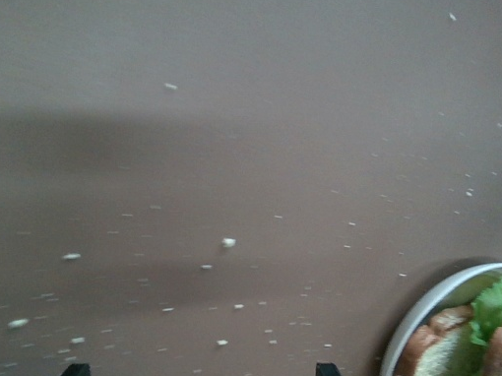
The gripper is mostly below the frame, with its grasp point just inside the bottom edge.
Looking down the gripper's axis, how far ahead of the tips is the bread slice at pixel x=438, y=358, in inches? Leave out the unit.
5.4
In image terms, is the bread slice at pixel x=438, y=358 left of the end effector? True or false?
false
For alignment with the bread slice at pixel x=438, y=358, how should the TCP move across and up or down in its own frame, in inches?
7.1 right, 2.2 down
